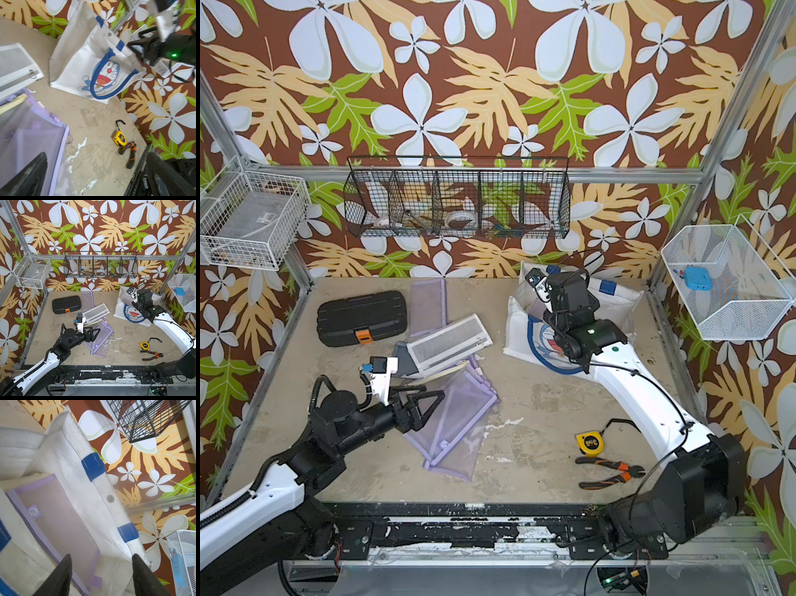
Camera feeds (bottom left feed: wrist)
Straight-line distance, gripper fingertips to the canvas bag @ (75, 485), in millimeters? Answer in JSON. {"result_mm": 161}
